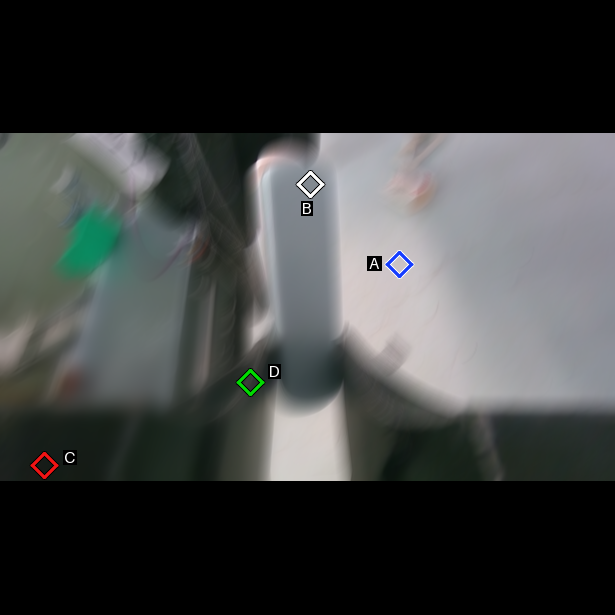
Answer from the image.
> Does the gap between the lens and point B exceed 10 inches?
No.
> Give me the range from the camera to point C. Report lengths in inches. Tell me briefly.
Somewhere near 1.2 inches.
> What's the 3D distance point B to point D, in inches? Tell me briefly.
About 2.8 inches apart.
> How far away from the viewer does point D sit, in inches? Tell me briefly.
Approximately 3.5 inches.
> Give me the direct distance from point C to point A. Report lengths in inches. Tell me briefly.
About 14.1 inches apart.
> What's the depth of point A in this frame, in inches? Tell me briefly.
Close to 14.1 inches.
